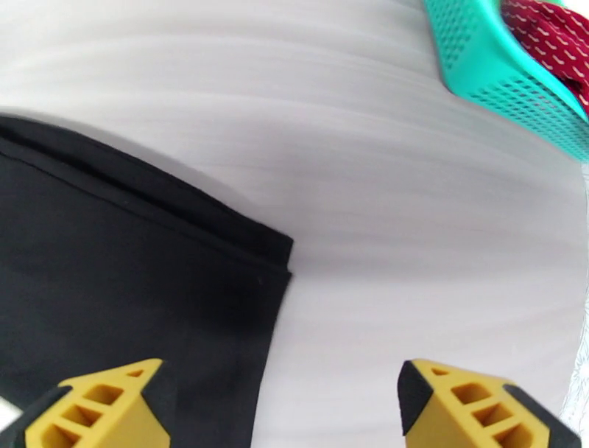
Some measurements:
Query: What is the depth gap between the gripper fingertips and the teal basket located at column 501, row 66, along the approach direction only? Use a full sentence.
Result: For the fingertips to be even with the teal basket located at column 501, row 66, the arm must advance 12 centimeters.
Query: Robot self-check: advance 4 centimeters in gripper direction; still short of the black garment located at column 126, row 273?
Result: yep
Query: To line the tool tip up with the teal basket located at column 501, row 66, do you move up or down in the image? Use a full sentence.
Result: To point right at the teal basket located at column 501, row 66, the image-frame shift for the gripper is up.
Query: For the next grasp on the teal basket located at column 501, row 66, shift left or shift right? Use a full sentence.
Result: In this image, the teal basket located at column 501, row 66 sits on the gripper's right.
